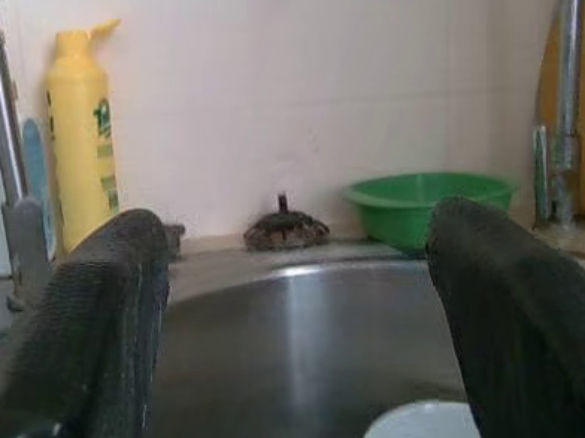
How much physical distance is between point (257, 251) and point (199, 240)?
0.199 ft

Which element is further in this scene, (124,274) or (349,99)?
(349,99)

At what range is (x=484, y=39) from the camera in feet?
1.826

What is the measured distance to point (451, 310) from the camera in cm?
9.5

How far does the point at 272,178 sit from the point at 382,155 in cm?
10.4

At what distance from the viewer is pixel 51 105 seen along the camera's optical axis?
44.8cm

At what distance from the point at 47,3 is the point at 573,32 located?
0.416m

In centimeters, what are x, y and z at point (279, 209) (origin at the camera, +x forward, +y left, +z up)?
(52.0, 1.1, 0.9)

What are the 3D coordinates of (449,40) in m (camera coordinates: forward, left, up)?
(0.550, -0.142, 0.162)

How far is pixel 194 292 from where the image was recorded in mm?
431

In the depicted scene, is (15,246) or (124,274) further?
(15,246)

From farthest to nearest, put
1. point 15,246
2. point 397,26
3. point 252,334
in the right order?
1. point 397,26
2. point 252,334
3. point 15,246

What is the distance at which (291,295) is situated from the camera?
1.497 ft

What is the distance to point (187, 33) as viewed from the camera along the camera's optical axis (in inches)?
19.61

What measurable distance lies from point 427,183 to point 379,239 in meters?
0.097

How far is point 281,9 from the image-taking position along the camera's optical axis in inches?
20.18

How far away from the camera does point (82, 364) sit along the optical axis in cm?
5.9

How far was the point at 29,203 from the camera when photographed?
0.357 m

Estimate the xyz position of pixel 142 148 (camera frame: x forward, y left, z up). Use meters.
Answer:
(0.507, 0.128, 0.061)

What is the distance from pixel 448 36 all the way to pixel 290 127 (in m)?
0.167

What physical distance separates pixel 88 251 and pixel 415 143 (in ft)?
1.670

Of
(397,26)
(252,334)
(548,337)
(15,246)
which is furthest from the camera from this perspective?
(397,26)

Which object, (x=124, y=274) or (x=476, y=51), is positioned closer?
(x=124, y=274)
